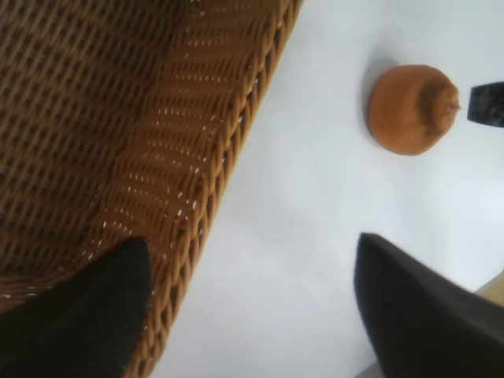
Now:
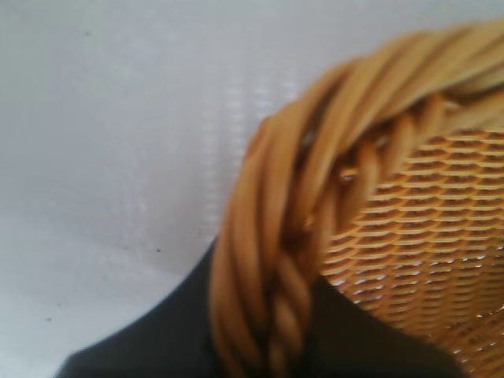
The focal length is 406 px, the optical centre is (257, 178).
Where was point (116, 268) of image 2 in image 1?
out of view
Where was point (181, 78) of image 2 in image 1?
out of view
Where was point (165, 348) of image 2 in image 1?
on the gripper
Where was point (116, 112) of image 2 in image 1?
out of view
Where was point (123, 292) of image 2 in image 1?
out of view
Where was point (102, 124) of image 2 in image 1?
out of view
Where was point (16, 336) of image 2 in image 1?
out of view
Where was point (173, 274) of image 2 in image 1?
out of view
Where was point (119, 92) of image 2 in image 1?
out of view
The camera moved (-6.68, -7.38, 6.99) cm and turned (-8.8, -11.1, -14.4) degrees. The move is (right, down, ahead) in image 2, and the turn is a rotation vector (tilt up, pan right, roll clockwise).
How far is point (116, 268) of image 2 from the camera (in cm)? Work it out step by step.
Same point in image 1: out of view, so can't triangulate
Estimated depth: about 18.2 cm
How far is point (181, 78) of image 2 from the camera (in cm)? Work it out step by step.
Same point in image 1: out of view, so can't triangulate
Estimated depth: about 16.2 cm
